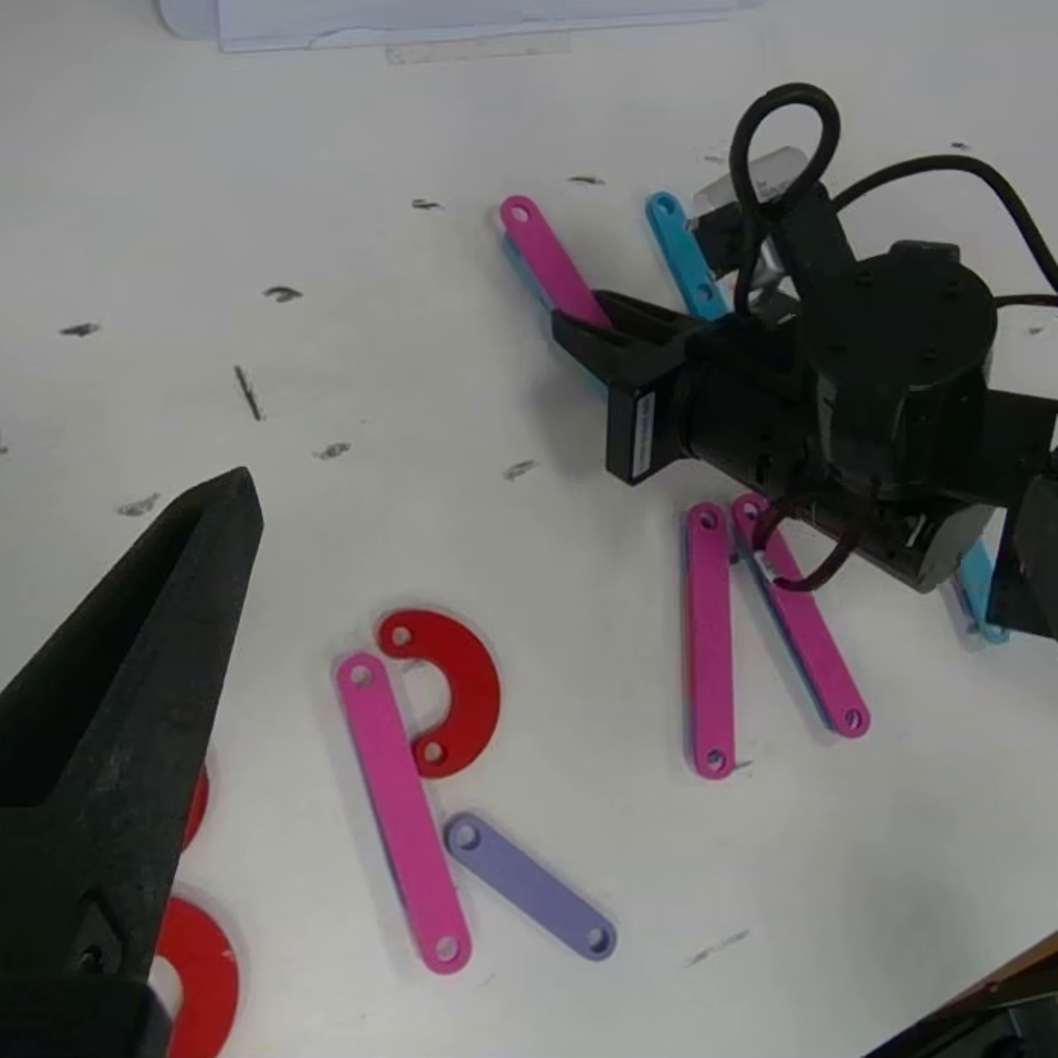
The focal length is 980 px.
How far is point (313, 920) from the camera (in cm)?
38.1
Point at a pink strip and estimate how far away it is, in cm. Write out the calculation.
Position in the image: (412, 845)
Edge pixels: (353, 655), (452, 971)
Size in pixels = √((452 - 353)² + (971 - 655)²) = 331 px
Actual size ≈ 13.1 cm
Distance = focal length × actual size / size in pixels = 980 × 13.1 / 331 = 38.8 cm
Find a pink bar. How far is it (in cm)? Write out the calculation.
Position in the image: (710, 544)
Edge pixels: (708, 503), (712, 778)
Size in pixels = √((712 - 708)² + (778 - 503)²) = 275 px
Actual size ≈ 13.0 cm
Distance = focal length × actual size / size in pixels = 980 × 13.0 / 275 = 46.3 cm
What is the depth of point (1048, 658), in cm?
54.3
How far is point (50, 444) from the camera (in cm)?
38.9
